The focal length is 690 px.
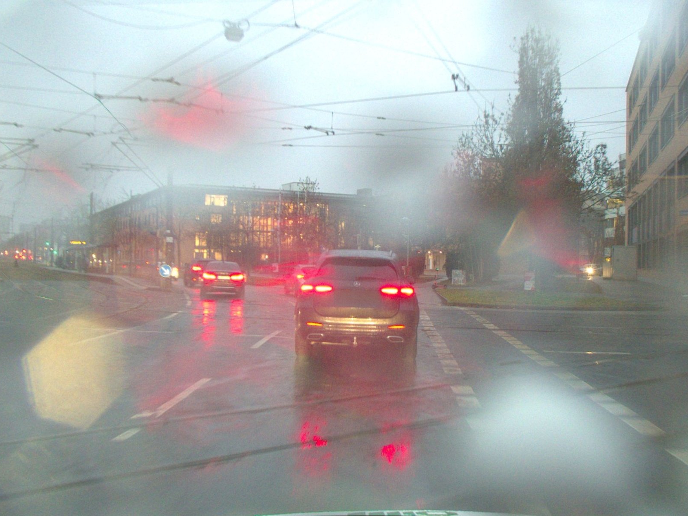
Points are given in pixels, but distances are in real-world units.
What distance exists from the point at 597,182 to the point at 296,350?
24.8 metres

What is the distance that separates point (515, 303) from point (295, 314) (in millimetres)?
18479

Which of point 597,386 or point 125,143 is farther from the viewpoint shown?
point 125,143

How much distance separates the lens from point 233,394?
7.65 m

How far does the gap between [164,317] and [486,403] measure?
29.3 metres

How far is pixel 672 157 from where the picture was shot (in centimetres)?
3822

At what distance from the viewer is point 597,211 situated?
3004 cm

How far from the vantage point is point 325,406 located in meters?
9.44

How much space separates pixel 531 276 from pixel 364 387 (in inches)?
998

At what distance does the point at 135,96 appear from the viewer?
60.7ft

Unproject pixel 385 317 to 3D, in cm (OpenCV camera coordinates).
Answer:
(57, 79, 956)

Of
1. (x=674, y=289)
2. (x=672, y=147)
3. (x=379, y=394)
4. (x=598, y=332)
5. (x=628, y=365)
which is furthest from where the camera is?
(x=672, y=147)

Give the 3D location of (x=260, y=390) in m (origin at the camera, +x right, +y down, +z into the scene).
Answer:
(-1.10, 1.67, 9.24)

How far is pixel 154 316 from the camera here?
114 feet

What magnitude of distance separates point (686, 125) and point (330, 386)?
30.0 meters

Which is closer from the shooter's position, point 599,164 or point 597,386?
point 597,386

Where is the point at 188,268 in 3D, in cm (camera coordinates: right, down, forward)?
(-782, 52, 3534)

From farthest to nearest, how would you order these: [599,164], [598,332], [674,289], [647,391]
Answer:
[674,289], [599,164], [598,332], [647,391]

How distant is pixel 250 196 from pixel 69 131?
41.7 m

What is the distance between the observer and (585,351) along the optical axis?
38.2 ft

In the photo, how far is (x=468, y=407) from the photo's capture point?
30.4 feet

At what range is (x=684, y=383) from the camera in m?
8.64

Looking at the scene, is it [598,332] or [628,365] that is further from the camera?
[598,332]
